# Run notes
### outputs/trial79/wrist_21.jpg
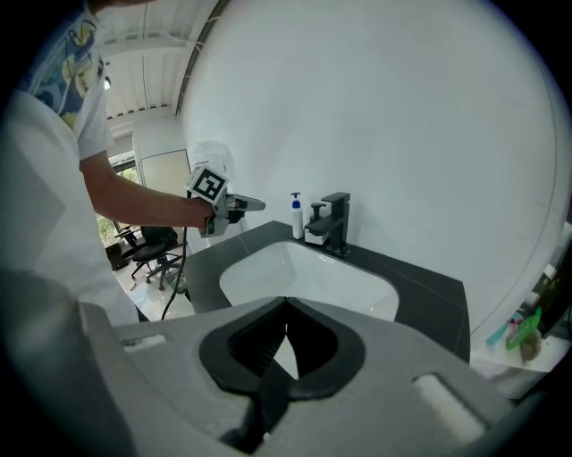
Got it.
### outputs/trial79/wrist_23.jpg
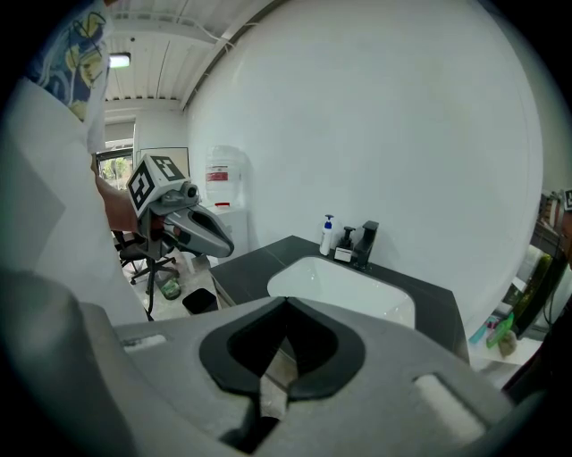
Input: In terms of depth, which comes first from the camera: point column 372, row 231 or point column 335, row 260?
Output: point column 372, row 231
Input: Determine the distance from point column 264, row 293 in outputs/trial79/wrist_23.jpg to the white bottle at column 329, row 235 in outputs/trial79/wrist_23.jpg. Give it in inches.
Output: roughly 13.3 inches
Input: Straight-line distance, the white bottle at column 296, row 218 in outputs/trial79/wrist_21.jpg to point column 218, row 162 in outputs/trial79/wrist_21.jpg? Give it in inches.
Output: roughly 31.8 inches
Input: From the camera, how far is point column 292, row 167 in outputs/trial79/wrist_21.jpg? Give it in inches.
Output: roughly 20.1 inches
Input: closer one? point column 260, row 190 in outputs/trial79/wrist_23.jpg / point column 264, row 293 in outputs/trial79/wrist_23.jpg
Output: point column 264, row 293 in outputs/trial79/wrist_23.jpg
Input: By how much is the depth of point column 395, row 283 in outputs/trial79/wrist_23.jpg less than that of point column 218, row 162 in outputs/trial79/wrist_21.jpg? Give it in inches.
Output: 19.5 inches
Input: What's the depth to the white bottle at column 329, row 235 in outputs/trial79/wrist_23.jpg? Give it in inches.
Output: roughly 21.3 inches
